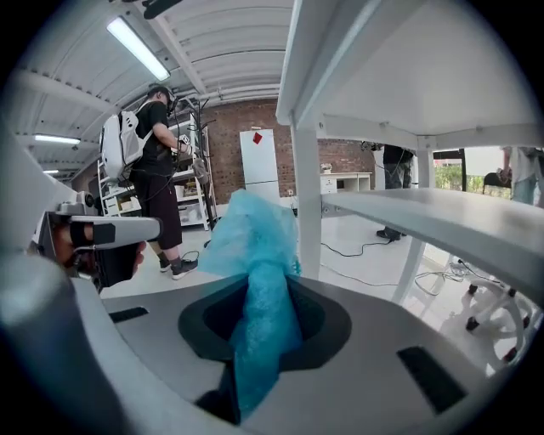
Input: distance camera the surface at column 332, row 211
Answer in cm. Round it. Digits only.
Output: 28
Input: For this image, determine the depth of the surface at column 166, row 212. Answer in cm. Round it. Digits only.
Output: 73
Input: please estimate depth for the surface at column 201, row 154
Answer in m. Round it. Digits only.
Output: 1.27
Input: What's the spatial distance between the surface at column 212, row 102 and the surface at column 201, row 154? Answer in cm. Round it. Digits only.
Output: 181
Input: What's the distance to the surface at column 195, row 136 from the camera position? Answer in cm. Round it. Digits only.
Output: 185
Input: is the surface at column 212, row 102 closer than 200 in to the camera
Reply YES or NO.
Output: YES.
